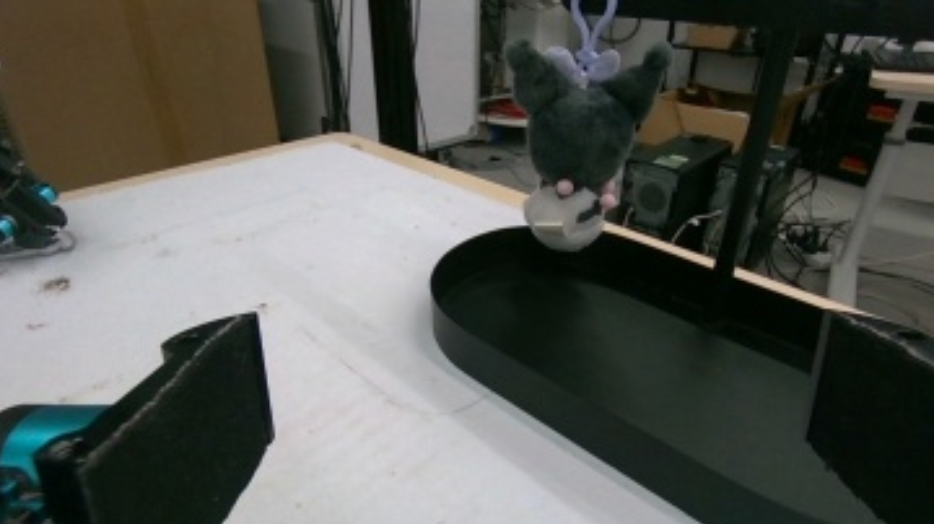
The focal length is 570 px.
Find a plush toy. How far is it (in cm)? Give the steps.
Location: (587, 112)
Edge pixels: (585, 245), (588, 76)
Apparent size = √((588 - 585)² + (245 - 76)²) = 169 px
Actual size ≈ 10.0 cm
Depth = focal length × actual size / apparent size = 570 × 10.0 / 169 = 33.7 cm
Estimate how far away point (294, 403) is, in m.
0.291
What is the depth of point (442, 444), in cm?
26.7
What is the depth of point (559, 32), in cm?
281.1
